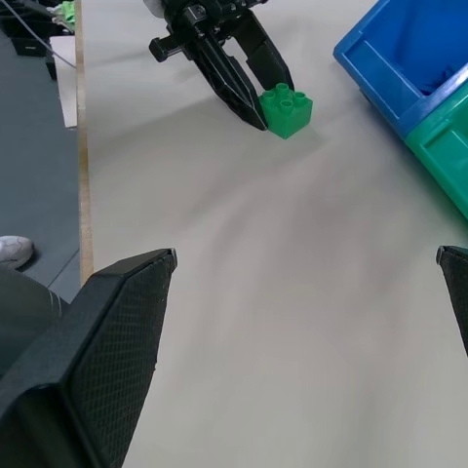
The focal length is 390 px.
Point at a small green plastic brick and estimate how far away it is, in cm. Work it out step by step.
Pixel: (287, 107)
Endpoints: (274, 89), (300, 130)
Apparent size = √((300 − 274)² + (130 − 89)²) = 49 px
Actual size ≈ 3.4 cm
Distance = focal length × actual size / apparent size = 390 × 3.4 / 49 = 27.1 cm
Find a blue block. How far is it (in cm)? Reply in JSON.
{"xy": [411, 51], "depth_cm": 32.4}
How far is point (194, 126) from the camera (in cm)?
27.8
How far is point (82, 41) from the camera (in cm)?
33.7
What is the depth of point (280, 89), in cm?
27.0
